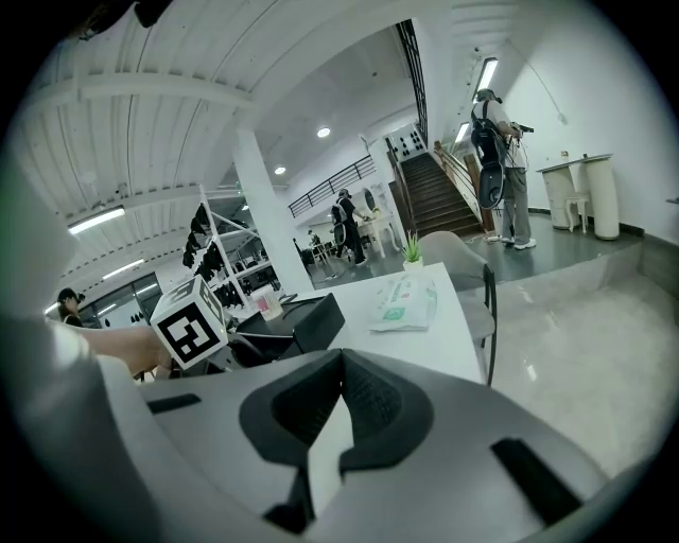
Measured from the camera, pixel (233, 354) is 0.2 metres away.
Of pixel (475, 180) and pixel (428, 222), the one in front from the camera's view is pixel (475, 180).
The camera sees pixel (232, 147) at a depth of 1.4 metres.
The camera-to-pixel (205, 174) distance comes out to 1.9 metres.
